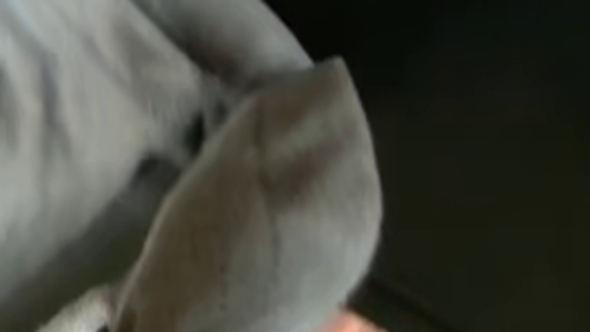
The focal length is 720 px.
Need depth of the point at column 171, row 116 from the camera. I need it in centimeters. 18.1 cm
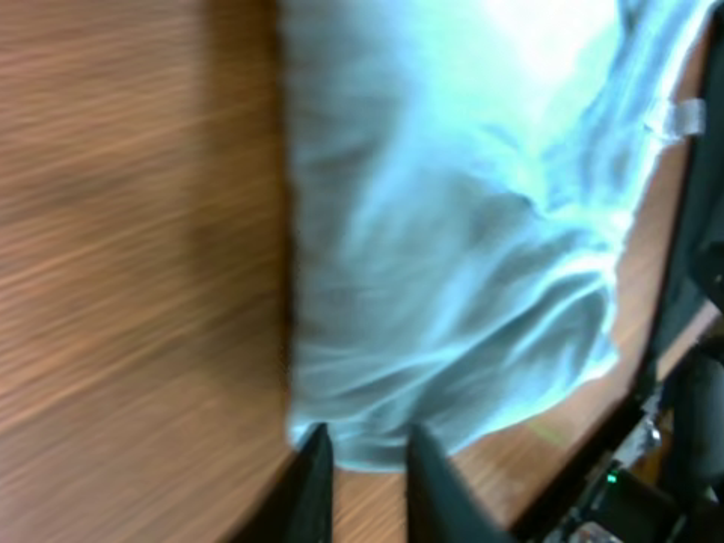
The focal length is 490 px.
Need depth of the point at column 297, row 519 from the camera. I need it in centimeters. 6.0 cm
